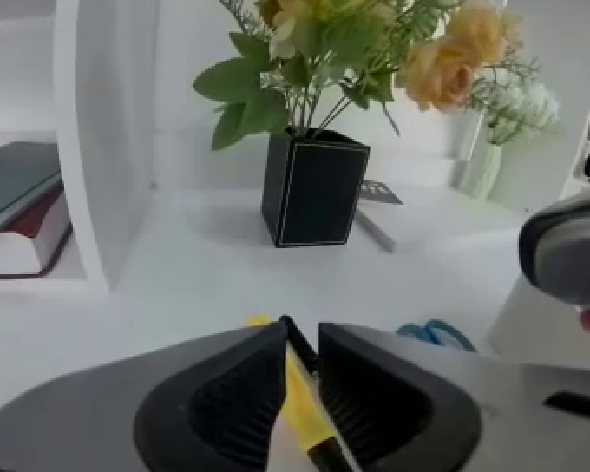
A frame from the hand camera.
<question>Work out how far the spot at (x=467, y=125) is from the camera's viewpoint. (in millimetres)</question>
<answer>520 millimetres</answer>
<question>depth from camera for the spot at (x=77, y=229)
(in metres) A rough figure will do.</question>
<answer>0.15 metres</answer>
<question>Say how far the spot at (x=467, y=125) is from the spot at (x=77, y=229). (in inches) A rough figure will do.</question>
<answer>28 inches</answer>
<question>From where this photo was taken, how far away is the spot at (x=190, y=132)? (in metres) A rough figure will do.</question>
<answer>0.35 metres</answer>
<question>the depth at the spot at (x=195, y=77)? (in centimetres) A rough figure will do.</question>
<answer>32 centimetres</answer>
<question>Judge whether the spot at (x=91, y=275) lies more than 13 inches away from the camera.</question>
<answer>no</answer>
